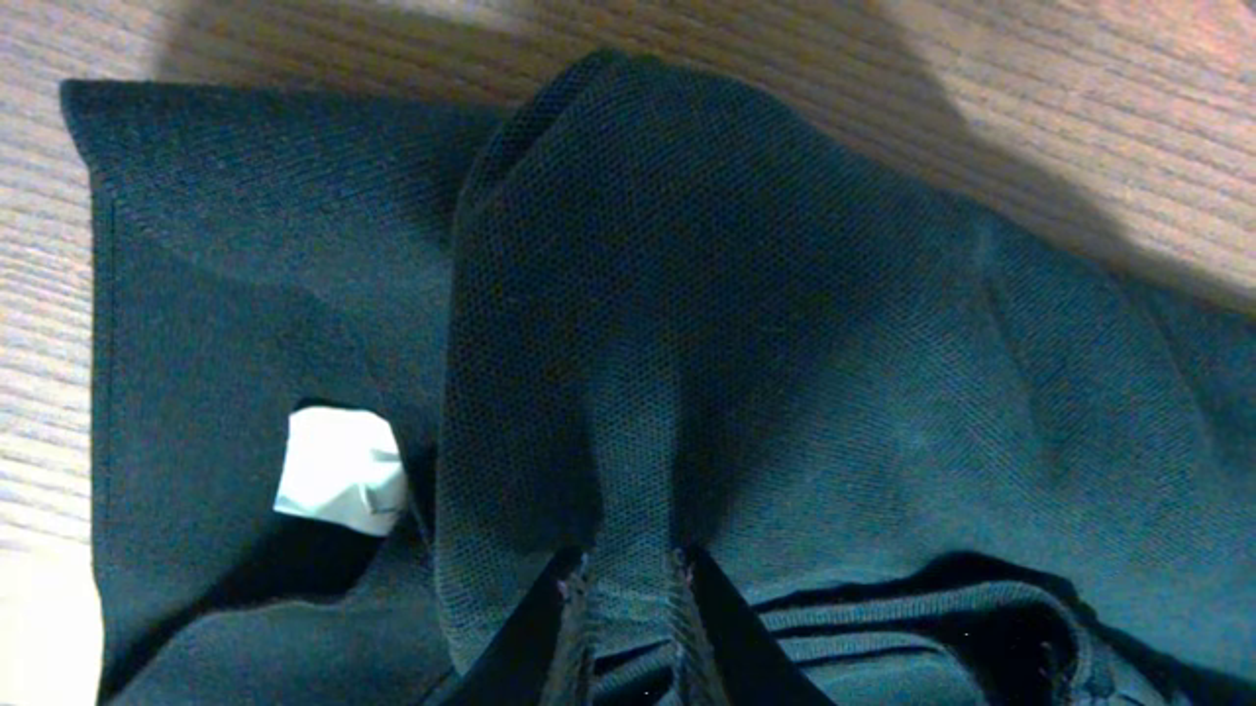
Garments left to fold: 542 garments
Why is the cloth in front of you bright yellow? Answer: It isn't yellow; it's dark blue-green.
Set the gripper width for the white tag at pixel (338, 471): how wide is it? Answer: Approx. 2.7 cm.
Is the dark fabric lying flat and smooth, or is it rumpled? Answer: The dark fabric is rumpled, with folds in it.
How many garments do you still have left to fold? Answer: I have 542 garments left to fold.
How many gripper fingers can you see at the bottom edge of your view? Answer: You can see two gripper fingers.
